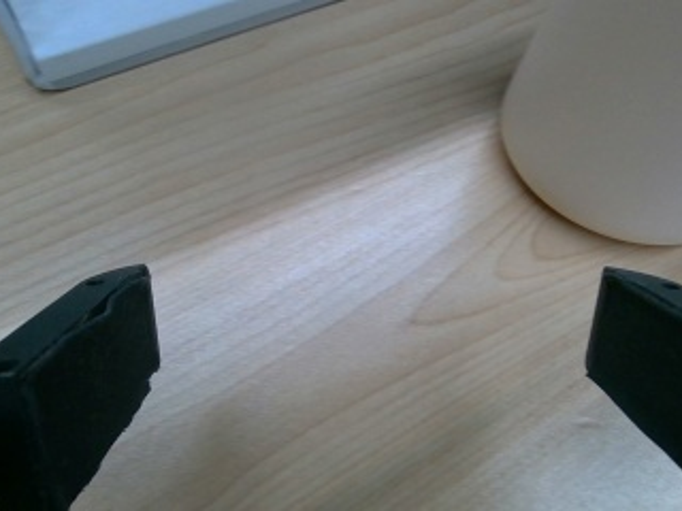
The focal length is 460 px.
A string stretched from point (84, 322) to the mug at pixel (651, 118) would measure 5.2 inches.
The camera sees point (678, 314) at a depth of 2.8 inches.
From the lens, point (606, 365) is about 3.4 inches away.
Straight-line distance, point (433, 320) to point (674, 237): 3.1 inches.
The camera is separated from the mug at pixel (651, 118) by 4.6 inches.
